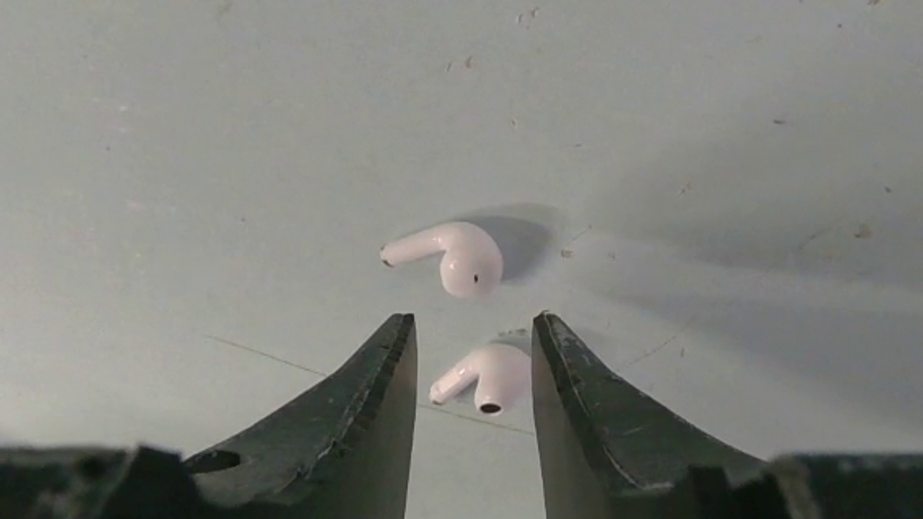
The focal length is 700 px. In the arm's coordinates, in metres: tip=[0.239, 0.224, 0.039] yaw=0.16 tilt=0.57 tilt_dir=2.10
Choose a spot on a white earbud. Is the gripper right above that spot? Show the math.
White earbud: pixel (472, 263)
Spot straight below the gripper: (498, 279)
Offset right in the picture ≈ -0.006 m
Offset up in the picture ≈ 0.004 m
Picture right, in the arm's axes = (cos(yaw), sin(yaw)) = (cos(0.16), sin(0.16)) = (0.987, 0.159)
Picture up, in the arm's axes = (-sin(yaw), cos(yaw)) = (-0.159, 0.987)
Move = offset right * picture right + offset up * picture up = -0.006 * (0.987, 0.159) + 0.004 * (-0.159, 0.987) = (-0.007, 0.003) m
Target = tip + move = (0.239, 0.224) + (-0.007, 0.003) = (0.232, 0.227) m
Length of the move = sqrt((-0.007)^2 + 0.003^2) = 0.008 m
Lined up (within 0.02 m)? 0.008 < 0.02, so yes
